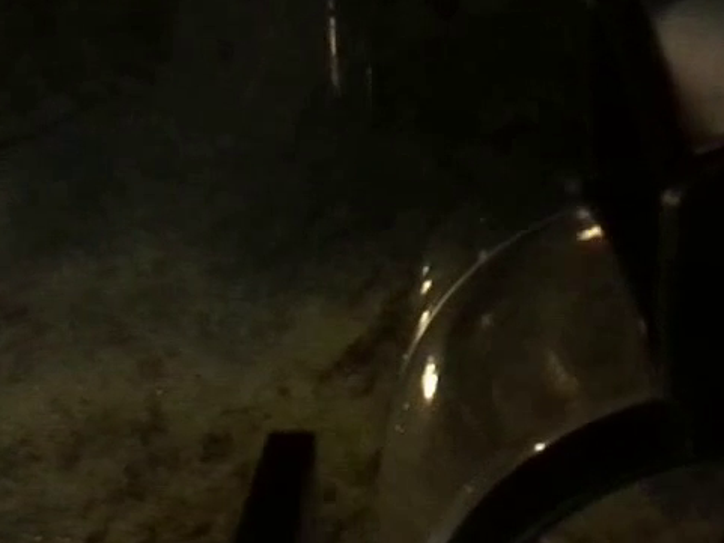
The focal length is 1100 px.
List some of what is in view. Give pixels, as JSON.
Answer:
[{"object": "jug", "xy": [509, 339]}]

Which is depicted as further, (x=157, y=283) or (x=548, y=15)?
(x=157, y=283)

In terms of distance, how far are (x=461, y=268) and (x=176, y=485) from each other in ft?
0.398

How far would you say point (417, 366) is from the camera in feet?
1.091

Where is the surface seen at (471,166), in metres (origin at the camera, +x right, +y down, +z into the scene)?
(0.033, -0.031, 0.328)

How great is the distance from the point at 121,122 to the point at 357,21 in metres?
0.076

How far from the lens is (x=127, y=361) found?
35.6 centimetres

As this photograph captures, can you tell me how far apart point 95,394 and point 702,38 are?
237mm

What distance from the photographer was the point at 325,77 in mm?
325

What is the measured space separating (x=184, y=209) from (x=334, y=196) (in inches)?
1.82

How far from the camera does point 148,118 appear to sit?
1.093ft

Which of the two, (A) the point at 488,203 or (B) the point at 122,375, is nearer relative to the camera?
(A) the point at 488,203

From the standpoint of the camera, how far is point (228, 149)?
334 mm

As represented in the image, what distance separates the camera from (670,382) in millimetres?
177

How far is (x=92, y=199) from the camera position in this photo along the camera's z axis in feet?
1.122

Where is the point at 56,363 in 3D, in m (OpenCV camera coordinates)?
(-0.098, 0.030, 0.359)

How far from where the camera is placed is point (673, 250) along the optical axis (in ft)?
0.560
